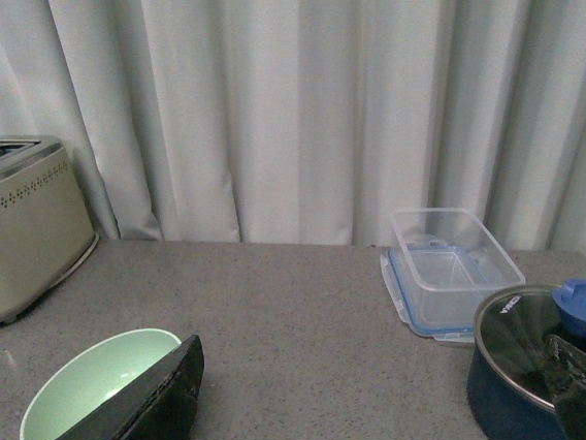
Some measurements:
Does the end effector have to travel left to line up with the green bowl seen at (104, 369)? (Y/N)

Y

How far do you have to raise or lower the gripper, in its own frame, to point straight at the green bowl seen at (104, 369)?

23.3 cm down

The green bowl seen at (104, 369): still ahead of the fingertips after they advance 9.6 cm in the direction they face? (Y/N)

Y

